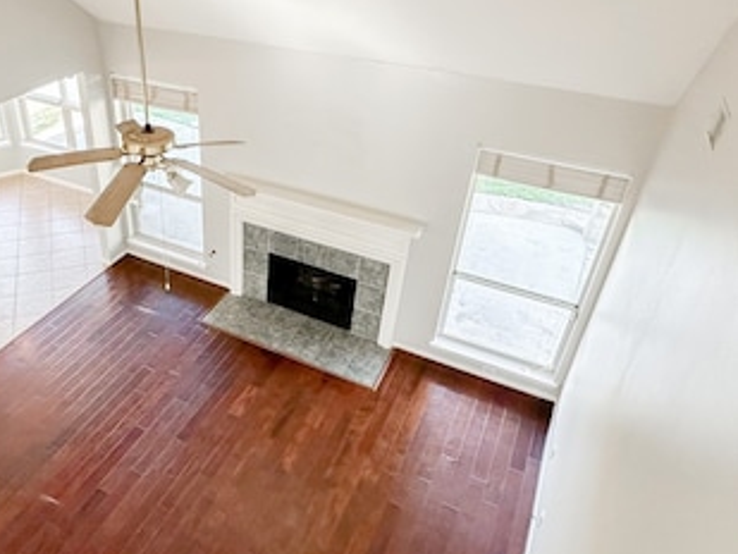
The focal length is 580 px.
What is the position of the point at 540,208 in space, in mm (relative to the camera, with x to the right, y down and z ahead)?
(1266, -565, 5072)

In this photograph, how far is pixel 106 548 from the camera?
12.6 feet

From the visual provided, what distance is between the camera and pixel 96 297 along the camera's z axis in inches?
234

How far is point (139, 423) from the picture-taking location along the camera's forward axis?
15.4ft

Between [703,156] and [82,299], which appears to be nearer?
[703,156]

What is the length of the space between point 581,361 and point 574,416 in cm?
61

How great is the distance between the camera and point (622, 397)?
2843mm

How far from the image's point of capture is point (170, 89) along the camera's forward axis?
5392mm

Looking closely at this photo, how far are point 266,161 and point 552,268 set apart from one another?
8.68ft

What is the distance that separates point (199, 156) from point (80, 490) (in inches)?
135

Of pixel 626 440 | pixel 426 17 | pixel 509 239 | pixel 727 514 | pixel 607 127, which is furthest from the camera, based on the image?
pixel 509 239

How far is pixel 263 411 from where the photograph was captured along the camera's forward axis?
5.09 m

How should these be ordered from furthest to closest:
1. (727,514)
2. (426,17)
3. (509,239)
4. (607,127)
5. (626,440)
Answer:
(509,239), (607,127), (426,17), (626,440), (727,514)

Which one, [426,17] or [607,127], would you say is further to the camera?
[607,127]

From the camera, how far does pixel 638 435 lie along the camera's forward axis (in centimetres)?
239

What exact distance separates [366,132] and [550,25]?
186 centimetres

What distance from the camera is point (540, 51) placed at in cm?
377

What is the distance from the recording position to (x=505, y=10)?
3.31 metres

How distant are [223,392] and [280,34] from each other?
123 inches

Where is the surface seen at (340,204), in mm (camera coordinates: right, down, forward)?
(-332, -677, 5361)

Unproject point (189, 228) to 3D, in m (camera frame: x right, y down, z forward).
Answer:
(-2.13, -0.58, 6.45)

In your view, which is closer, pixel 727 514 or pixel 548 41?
pixel 727 514

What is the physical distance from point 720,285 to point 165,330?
15.9ft
